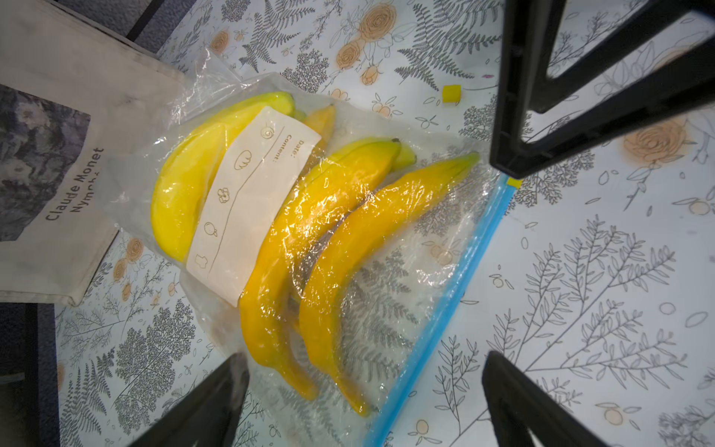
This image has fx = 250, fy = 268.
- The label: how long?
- Approximately 130 millimetres.
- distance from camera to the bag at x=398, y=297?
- Approximately 195 millimetres.
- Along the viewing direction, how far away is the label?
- Approximately 173 millimetres.
